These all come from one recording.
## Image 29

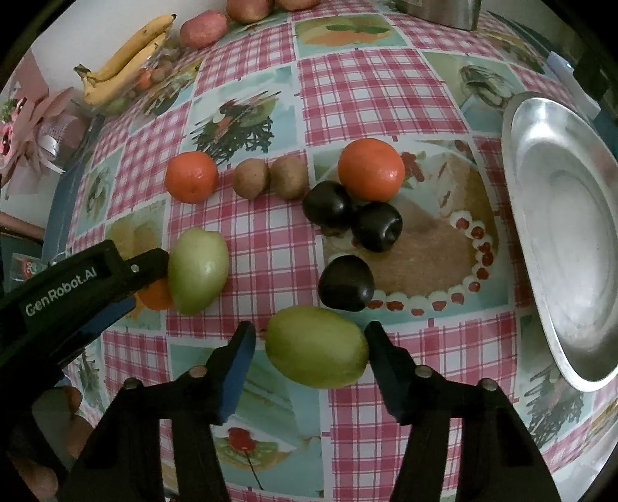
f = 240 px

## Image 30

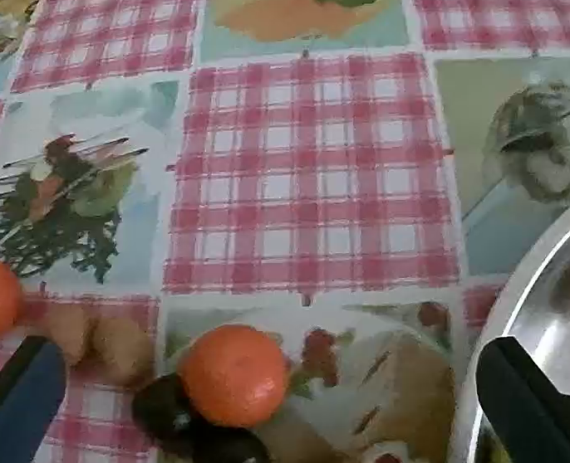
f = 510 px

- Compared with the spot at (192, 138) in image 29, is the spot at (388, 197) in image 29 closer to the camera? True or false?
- true
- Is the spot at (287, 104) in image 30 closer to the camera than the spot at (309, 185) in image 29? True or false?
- false
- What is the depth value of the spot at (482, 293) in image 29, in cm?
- 11.0 cm
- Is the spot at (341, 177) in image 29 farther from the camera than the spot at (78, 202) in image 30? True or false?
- false
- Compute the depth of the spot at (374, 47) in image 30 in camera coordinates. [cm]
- 24.7 cm
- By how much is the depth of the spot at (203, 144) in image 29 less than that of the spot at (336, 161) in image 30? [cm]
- 4.8 cm
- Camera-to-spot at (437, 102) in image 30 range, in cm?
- 22.9 cm
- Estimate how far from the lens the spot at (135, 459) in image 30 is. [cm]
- 18.1 cm
